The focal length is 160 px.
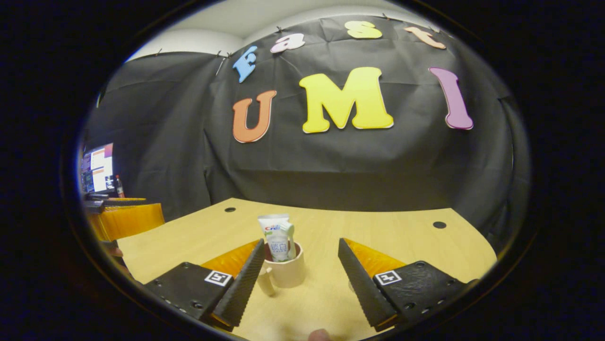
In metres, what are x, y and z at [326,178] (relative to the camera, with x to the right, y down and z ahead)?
(0.087, 0.016, 0.592)

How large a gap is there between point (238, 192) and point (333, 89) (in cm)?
77.0

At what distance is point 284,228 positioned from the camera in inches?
8.33

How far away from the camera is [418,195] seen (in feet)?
1.482

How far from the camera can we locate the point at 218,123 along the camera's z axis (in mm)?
822

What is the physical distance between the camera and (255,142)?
2.435 feet

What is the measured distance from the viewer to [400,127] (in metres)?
0.438

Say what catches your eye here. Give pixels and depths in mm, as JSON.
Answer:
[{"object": "wooden table", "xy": [401, 241], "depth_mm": 320}, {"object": "beige cup", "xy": [289, 270], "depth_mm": 212}, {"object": "toothpaste", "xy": [275, 237], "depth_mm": 212}]

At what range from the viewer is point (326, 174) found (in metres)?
0.589

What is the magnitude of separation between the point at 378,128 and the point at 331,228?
42.9 cm

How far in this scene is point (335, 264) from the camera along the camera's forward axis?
0.288 metres

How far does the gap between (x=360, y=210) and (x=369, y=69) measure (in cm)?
68.1

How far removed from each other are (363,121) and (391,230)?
439 millimetres

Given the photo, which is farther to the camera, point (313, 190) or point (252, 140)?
point (252, 140)

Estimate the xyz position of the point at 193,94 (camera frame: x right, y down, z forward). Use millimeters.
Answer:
(-830, -682, 741)

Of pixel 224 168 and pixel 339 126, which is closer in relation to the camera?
pixel 339 126

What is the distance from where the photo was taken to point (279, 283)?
0.219 meters
